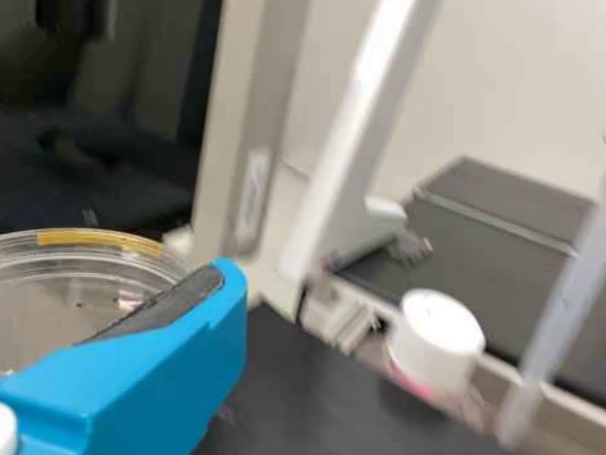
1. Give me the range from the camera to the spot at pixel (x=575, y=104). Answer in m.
0.849 m
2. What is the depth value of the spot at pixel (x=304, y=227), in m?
0.335 m
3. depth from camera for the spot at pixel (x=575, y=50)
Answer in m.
0.834 m
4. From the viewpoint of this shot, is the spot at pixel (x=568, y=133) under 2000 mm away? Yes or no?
Yes
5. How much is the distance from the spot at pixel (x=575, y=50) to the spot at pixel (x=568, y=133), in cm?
11.9 cm
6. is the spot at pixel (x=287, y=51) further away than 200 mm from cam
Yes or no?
Yes
